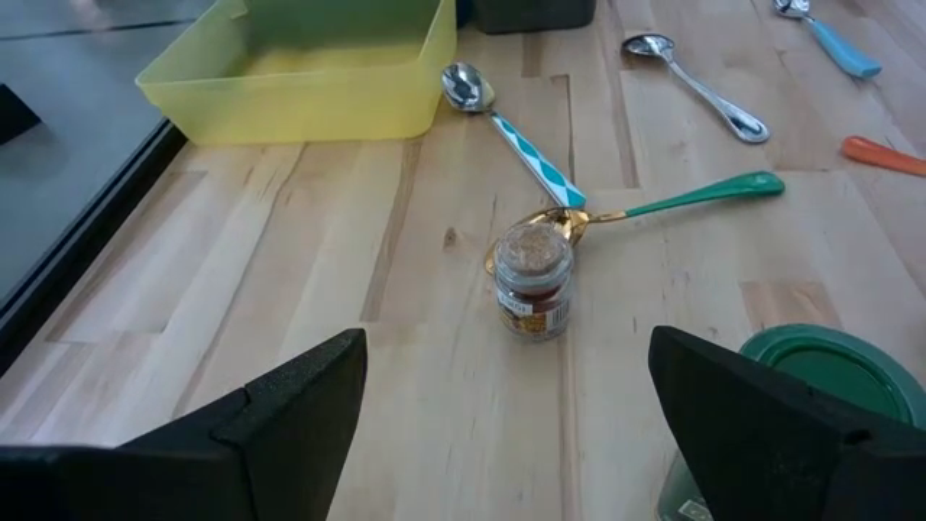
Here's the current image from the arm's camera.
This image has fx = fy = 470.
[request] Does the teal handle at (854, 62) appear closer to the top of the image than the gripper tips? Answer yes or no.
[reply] Yes.
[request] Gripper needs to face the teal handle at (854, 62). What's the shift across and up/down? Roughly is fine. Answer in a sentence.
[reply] The move is 29 centimeters right and 8 centimeters up.
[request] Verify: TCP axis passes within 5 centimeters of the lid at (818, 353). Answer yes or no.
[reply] no
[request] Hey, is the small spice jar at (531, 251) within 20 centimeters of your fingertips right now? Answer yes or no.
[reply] yes
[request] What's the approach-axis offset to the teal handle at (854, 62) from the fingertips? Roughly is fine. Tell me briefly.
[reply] 30 centimeters more.
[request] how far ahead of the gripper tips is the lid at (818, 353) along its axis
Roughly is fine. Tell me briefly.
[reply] Around 1 centimeter forward.
